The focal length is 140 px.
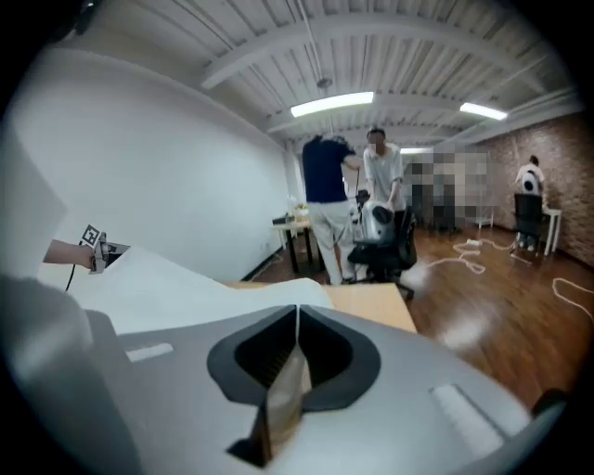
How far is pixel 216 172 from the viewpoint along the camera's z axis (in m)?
1.563

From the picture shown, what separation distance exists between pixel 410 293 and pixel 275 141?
3820 millimetres

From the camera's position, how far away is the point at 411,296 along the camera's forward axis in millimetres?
1060

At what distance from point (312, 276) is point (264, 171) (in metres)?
2.286

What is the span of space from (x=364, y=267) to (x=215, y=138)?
264.6cm

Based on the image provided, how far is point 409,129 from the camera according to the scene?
277.4cm

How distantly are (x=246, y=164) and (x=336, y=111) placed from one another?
6.948 feet

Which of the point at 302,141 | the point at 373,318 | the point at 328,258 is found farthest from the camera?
the point at 302,141

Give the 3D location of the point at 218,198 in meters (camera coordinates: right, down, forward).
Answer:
(-1.031, -0.505, 1.603)

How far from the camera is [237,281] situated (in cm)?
181.1

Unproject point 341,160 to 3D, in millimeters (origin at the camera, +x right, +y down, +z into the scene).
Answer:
(346, -639, 1055)

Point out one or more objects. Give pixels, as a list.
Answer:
- cloth (185,277)

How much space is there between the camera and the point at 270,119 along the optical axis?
2.435 meters

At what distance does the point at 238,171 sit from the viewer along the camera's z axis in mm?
1959

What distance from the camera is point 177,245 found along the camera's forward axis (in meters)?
1.088

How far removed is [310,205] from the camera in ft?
4.054

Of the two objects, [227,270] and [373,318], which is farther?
[227,270]

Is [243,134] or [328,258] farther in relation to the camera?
[243,134]
